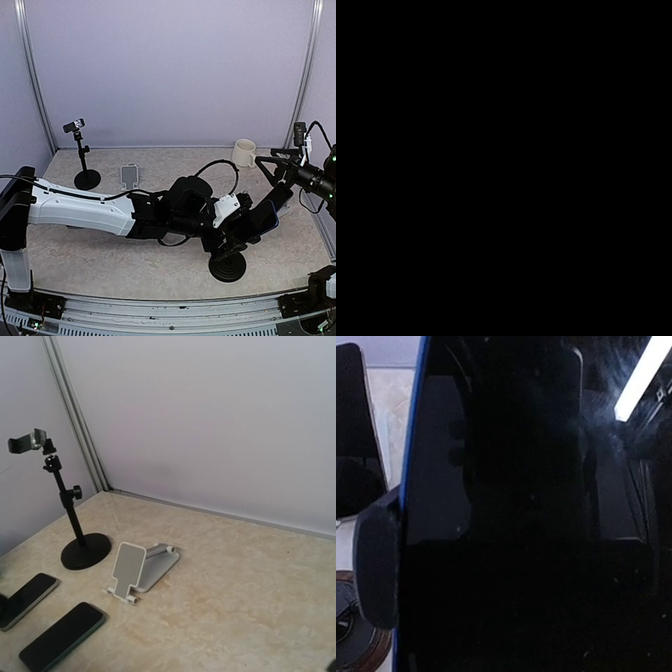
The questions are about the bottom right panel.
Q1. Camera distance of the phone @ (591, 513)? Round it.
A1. 0.07 metres

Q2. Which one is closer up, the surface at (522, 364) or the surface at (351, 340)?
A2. the surface at (522, 364)

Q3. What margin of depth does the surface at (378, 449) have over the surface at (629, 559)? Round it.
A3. 0.24 metres

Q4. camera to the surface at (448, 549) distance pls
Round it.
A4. 0.07 metres

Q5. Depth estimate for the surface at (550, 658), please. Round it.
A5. 0.08 metres

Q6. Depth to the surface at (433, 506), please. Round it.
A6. 0.07 metres

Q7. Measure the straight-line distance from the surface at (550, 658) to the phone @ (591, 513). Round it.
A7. 0.03 metres

